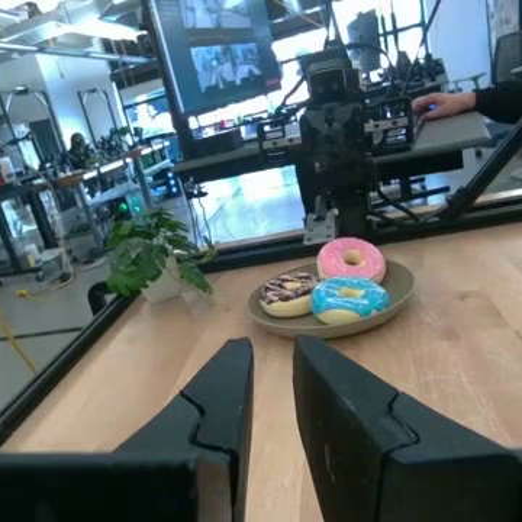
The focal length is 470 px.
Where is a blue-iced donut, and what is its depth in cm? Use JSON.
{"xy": [347, 297], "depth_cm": 50.4}
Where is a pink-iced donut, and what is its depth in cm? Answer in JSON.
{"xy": [351, 258], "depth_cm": 57.7}
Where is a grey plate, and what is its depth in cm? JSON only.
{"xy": [302, 325], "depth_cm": 52.5}
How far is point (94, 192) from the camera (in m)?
4.380
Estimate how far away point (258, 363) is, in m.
0.488
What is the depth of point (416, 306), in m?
0.515
